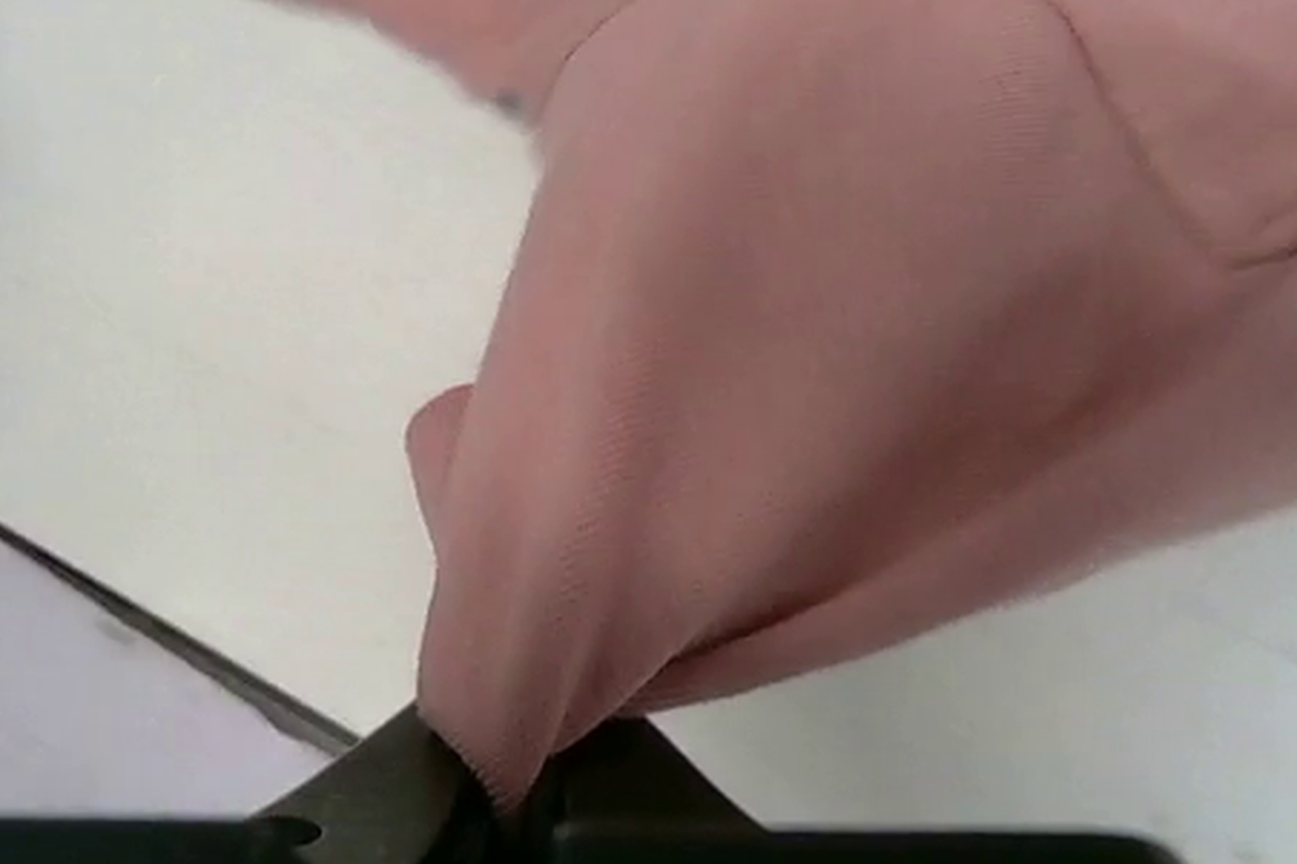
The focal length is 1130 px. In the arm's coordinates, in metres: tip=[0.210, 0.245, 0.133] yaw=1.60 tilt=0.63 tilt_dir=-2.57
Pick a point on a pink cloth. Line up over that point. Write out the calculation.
Pink cloth: at (1020, 219)
Going straight down, the gripper lands at: (761, 383)
Offset right in the picture ≈ 0.052 m
Offset up in the picture ≈ 0.044 m
Picture right, in the arm's axes = (cos(yaw), sin(yaw)) = (cos(1.60), sin(1.60)) = (-0.029, 1.000)
Picture up, in the arm's axes = (-sin(yaw), cos(yaw)) = (-1.000, -0.029)
Move = offset right * picture right + offset up * picture up = 0.052 * (-0.029, 1.000) + 0.044 * (-1.000, -0.029) = (-0.046, 0.051) m
Goal = tip + move = (0.210, 0.245) + (-0.046, 0.051) = (0.164, 0.296) m
Distance to move = sqrt((-0.046)^2 + 0.051^2) = 0.069 m
Lined up before moving (within 0.02 m)? 0.069 >= 0.02, so no
